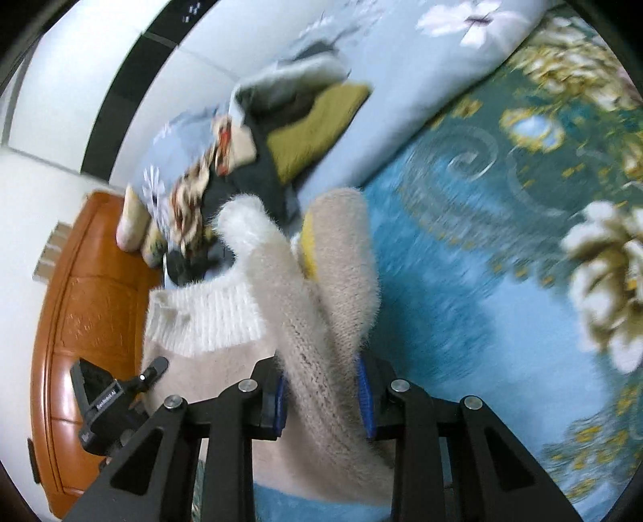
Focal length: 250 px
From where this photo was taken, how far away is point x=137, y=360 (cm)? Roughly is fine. Maybe 73 cm.
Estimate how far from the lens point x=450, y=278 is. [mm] Roughly 221 mm from the viewpoint.
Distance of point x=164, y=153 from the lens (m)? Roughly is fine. Looks like 0.71 m.
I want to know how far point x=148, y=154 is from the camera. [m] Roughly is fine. About 0.74 m from the camera.
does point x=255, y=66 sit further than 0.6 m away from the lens Yes.
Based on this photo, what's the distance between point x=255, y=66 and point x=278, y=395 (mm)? I get 1674 mm.
